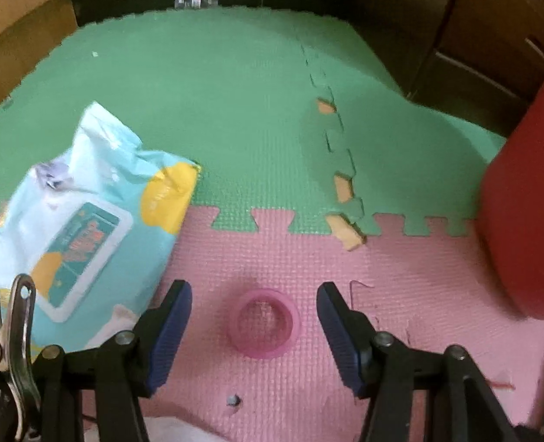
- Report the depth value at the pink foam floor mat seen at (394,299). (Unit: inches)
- 7.2 inches, roughly.
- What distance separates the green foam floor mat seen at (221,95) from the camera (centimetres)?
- Approximately 27.0 centimetres.
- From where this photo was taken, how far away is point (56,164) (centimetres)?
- Maybe 16.4 centimetres.
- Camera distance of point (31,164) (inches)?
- 7.8 inches, roughly.
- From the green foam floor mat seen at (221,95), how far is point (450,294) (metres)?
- I'd say 0.307 metres.
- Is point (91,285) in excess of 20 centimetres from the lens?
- No.
